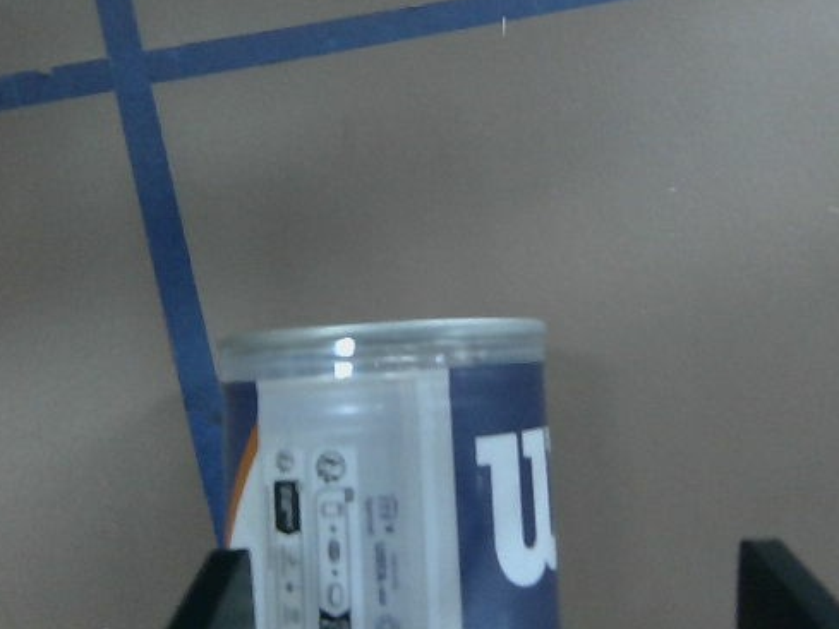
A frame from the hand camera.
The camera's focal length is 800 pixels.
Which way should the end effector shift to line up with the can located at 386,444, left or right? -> From what I can see, left.
